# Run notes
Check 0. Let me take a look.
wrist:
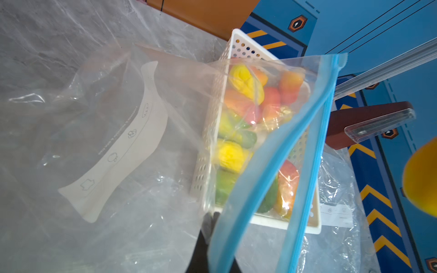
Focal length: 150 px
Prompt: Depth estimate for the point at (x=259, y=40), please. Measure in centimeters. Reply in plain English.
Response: Somewhere near 46.5 centimetres.

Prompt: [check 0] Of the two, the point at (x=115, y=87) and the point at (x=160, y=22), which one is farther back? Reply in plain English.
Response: The point at (x=160, y=22) is further away.

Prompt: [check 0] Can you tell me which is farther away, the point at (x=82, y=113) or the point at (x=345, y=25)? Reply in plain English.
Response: I think the point at (x=345, y=25).

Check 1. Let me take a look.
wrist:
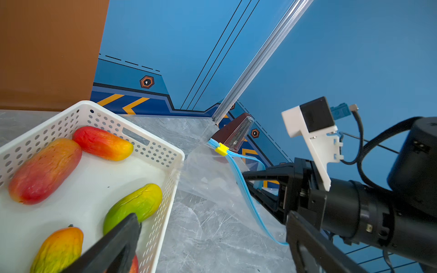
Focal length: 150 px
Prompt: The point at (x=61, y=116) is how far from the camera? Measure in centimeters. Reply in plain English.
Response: I'd say 28.4 centimetres.

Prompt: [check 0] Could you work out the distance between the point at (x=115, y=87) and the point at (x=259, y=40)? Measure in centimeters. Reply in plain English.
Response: Approximately 41.5 centimetres.

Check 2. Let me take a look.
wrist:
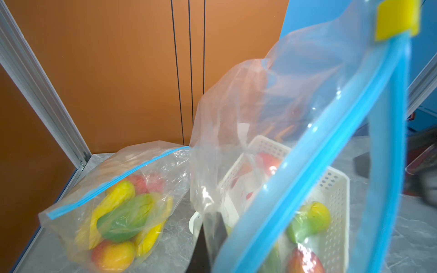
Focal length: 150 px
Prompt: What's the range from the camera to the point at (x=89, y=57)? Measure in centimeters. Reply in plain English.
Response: Its depth is about 37.3 centimetres.

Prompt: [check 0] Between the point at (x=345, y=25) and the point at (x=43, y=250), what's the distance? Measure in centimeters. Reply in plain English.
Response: roughly 74.6 centimetres

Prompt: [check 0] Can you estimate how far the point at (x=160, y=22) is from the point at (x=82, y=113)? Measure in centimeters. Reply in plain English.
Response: About 24.6 centimetres apart.

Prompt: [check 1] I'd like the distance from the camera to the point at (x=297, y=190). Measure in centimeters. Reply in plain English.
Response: The camera is 17.8 centimetres from the point at (x=297, y=190).

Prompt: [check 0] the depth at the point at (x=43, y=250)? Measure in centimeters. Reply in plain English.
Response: Roughly 17.8 centimetres.

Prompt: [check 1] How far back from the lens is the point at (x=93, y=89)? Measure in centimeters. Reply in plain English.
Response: 41.0 centimetres from the camera.

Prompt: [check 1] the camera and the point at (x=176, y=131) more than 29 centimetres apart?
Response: Yes

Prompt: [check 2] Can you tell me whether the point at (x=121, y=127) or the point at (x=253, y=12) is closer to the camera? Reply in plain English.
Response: The point at (x=253, y=12).

